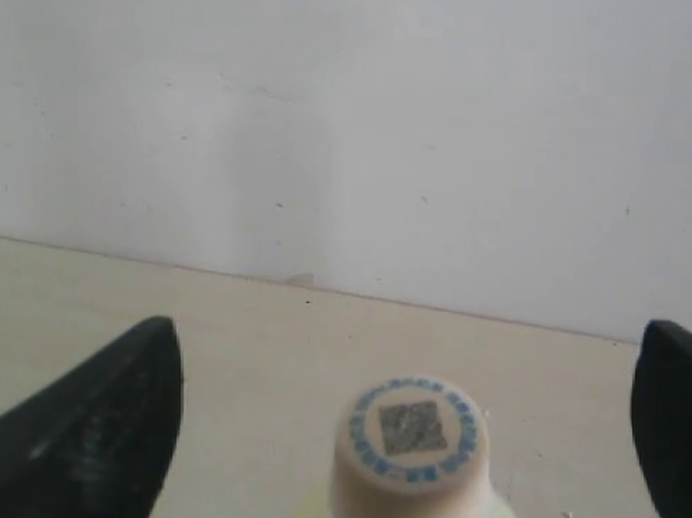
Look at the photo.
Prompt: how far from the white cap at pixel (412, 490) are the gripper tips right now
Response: approx. 0.9 in

